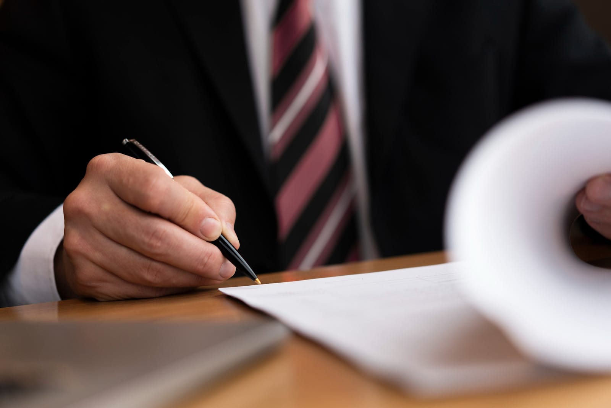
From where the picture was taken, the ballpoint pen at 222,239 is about 17.8 inches away.
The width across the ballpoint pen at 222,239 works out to 0.3 inches.
